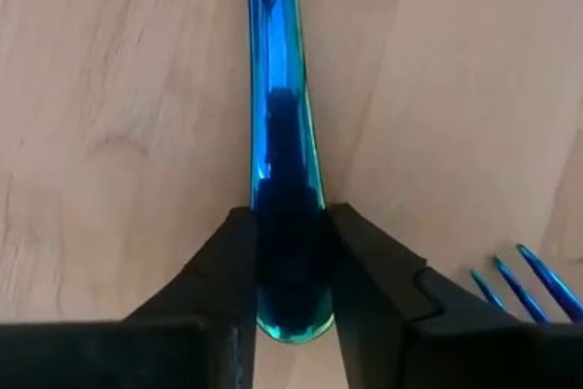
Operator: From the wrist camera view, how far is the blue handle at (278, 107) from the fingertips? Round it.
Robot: 3 cm
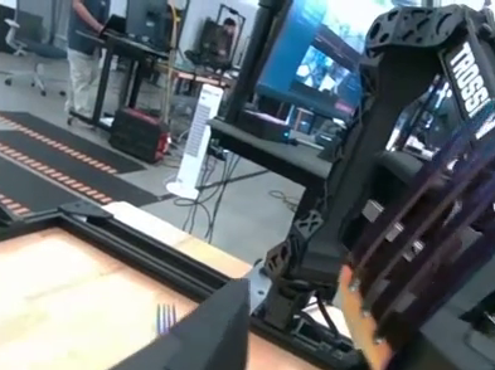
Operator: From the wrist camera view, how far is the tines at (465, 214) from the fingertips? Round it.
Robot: 5 cm
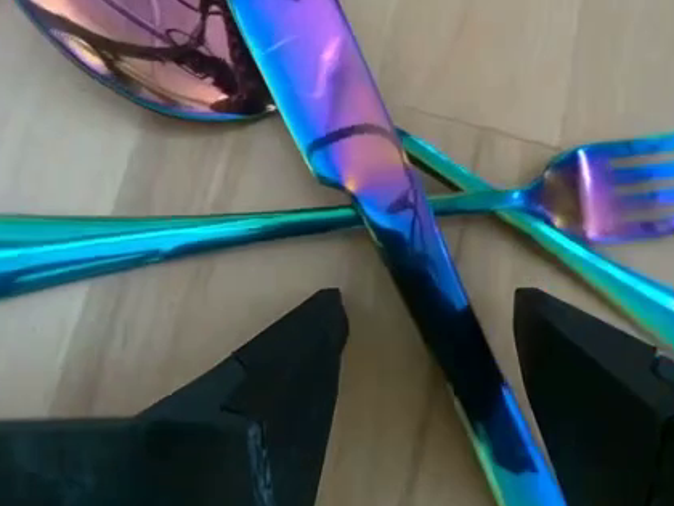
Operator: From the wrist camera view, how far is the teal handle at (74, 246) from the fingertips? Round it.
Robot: 7 cm
